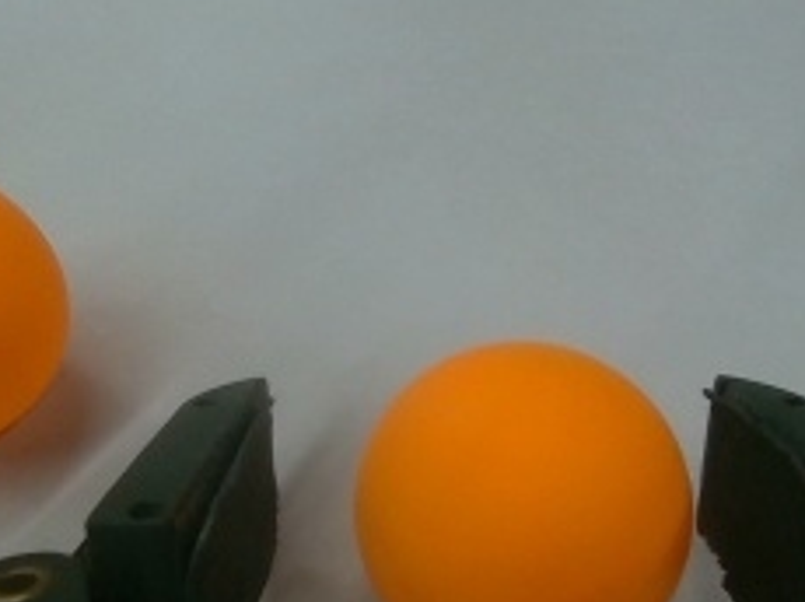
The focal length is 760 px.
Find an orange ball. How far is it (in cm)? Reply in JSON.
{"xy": [523, 509], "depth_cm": 7.5}
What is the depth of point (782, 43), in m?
0.19
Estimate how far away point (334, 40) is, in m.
0.18
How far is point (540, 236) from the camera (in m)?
0.15
